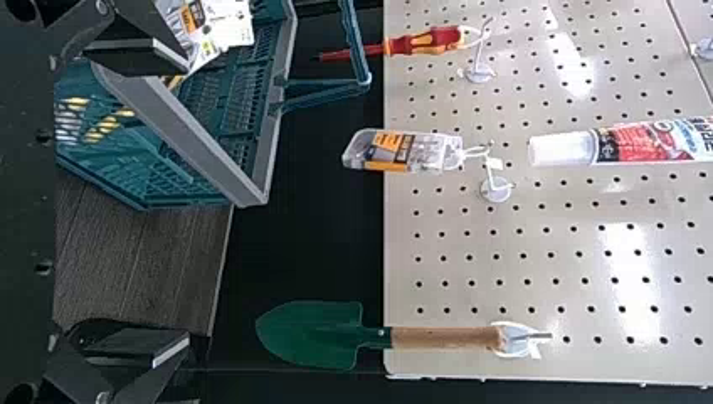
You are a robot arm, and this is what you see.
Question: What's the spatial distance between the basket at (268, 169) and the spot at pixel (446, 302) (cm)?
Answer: 25.6cm

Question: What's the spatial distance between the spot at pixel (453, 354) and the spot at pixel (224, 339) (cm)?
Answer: 34.7cm

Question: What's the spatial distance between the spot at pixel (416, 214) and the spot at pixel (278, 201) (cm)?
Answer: 25.1cm

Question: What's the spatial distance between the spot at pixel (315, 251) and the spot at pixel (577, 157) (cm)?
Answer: 37.6cm

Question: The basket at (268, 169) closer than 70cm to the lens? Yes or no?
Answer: Yes

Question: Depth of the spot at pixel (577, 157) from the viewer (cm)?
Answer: 34.1cm

